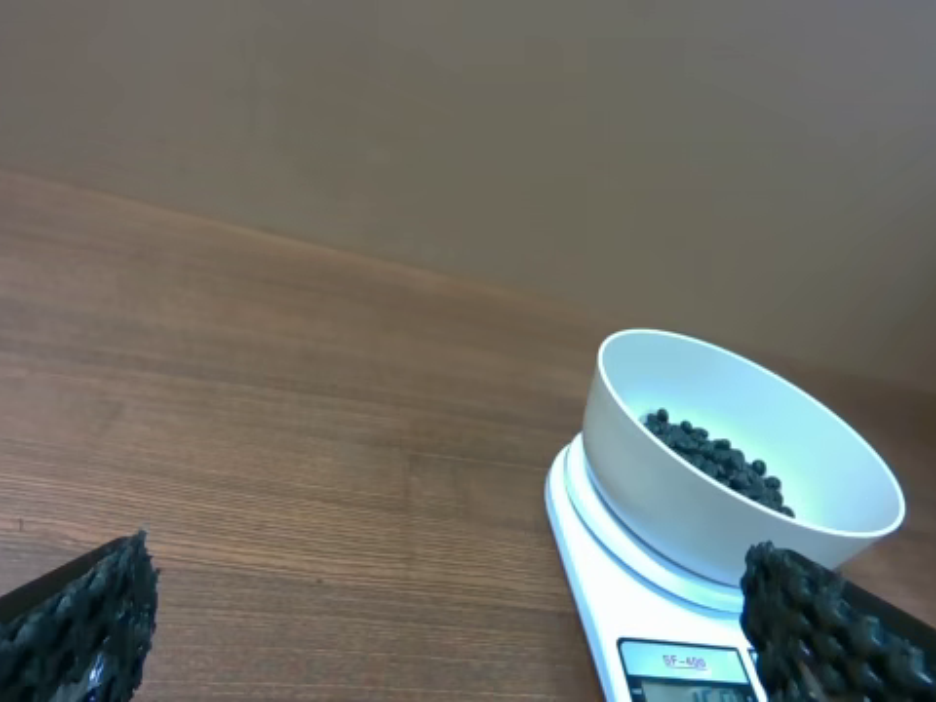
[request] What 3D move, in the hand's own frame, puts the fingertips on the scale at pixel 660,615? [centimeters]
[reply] 9.5 to the right / 17.6 down / 14.7 forward
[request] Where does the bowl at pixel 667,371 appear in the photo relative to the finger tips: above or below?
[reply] above
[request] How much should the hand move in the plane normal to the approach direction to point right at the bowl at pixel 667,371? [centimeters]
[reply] 13.1 to the right / 11.8 down
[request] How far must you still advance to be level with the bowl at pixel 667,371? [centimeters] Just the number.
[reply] 29.0
